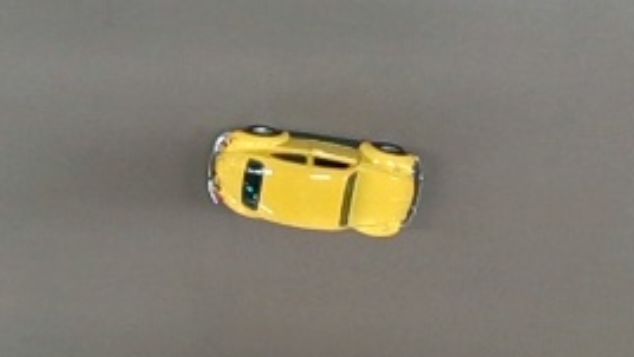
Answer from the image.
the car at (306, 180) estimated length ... 110 millimetres
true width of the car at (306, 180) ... 49 millimetres
